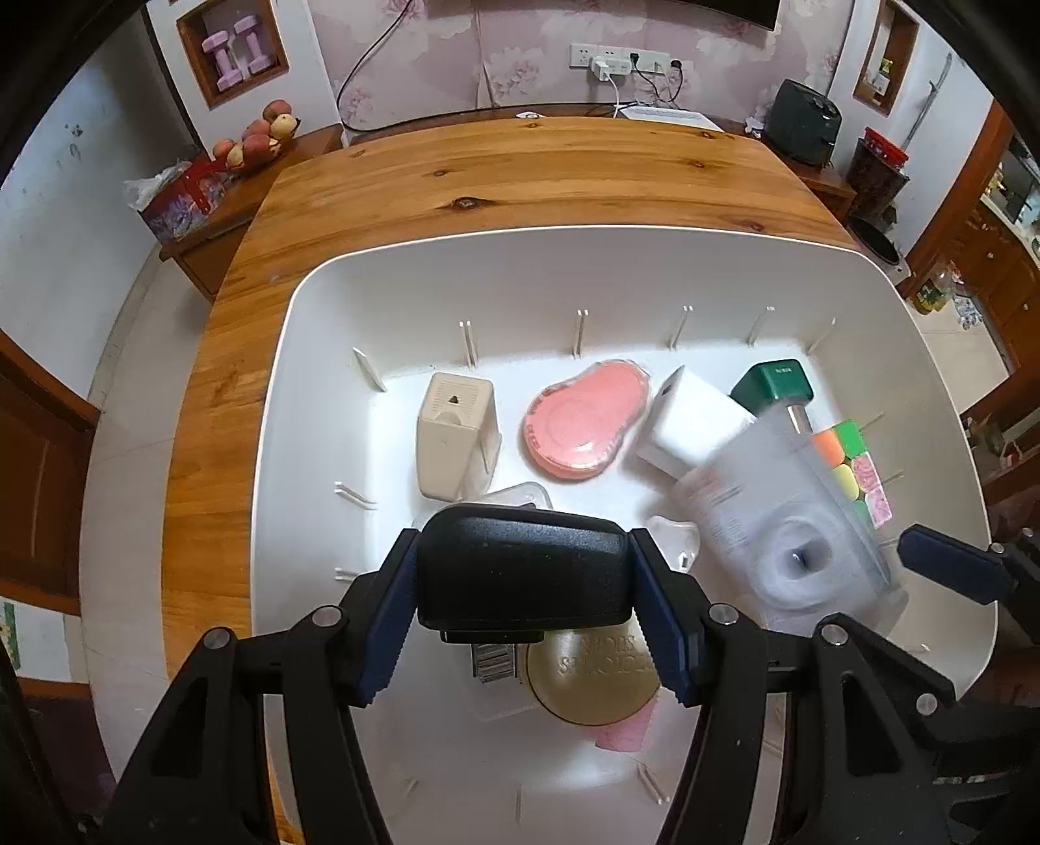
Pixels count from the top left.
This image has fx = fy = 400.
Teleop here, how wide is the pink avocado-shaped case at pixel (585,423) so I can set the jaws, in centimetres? 4.6 cm.
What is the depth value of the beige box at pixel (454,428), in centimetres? 14.2 cm.
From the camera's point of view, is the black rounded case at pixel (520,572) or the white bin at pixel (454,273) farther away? The white bin.
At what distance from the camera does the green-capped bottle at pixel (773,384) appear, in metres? 0.173 m.
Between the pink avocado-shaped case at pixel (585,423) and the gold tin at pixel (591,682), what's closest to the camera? The gold tin.
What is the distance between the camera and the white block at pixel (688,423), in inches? 6.9 in.
